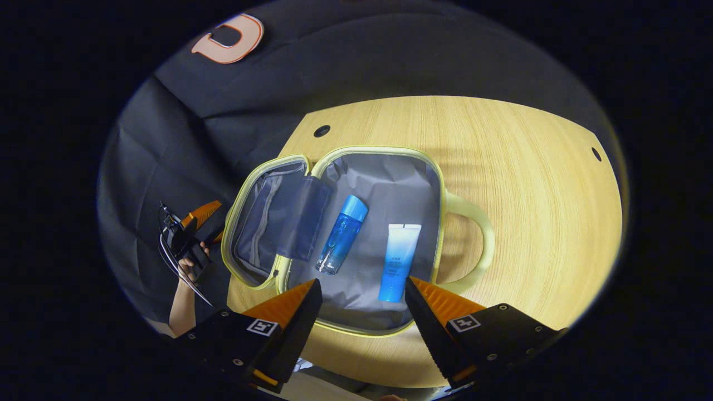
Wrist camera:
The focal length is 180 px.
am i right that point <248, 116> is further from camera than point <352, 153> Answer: yes
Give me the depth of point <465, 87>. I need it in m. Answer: 0.282 m
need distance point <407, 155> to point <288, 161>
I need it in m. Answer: 0.252 m
